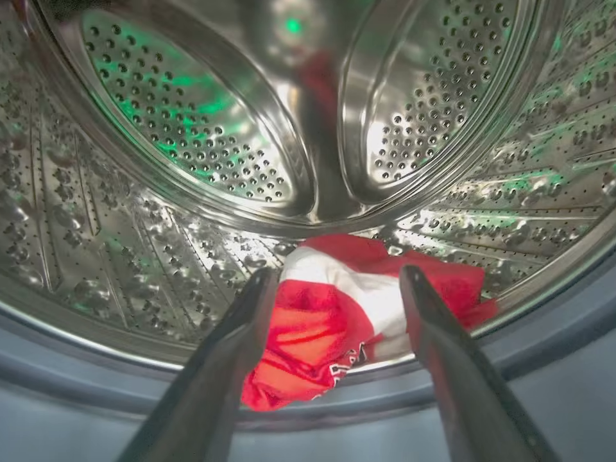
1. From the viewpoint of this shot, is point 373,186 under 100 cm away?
Yes.
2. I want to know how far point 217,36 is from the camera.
35.9 cm.
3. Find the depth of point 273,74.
38.1 cm.
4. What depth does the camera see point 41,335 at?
17.2 cm.
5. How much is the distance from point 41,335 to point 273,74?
33.5 cm.
